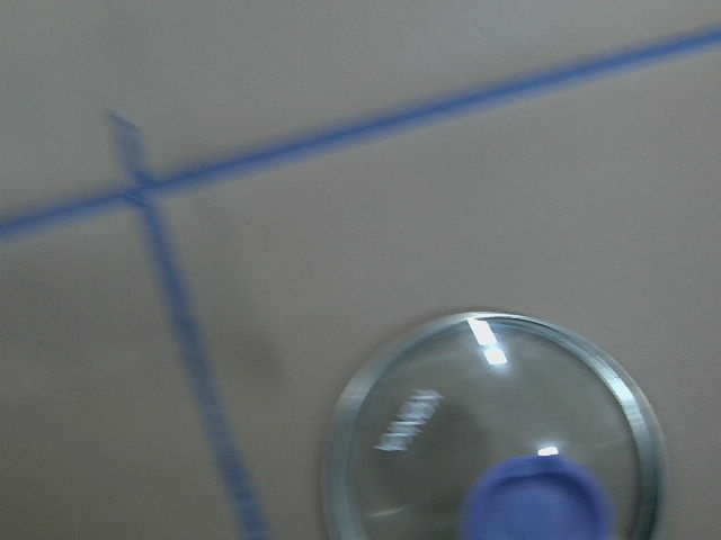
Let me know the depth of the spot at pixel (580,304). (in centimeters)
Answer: 27.2 centimeters.
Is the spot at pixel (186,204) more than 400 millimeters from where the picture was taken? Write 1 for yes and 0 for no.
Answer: 0
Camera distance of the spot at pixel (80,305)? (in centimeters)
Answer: 25.6 centimeters.
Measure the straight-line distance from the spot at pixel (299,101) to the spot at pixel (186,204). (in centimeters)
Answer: 7.9 centimeters.
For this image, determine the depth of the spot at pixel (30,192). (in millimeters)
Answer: 260 millimeters.
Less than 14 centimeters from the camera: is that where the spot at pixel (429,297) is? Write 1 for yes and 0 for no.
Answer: 0
